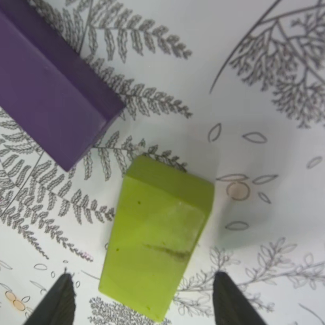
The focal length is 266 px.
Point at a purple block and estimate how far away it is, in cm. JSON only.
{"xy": [27, 69], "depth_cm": 8.3}
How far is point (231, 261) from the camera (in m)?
0.105
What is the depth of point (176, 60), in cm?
8.3
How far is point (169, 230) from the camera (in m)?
0.090
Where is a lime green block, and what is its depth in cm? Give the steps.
Pixel: (157, 238)
Endpoints: (113, 224), (191, 255)
Span in the image = √((191 − 113)² + (255 − 224)²) = 84 px
Real span ≈ 2.9 cm
Distance = focal length × real span ÷ span in the image = 266 × 2.9 ÷ 84 = 9.2 cm
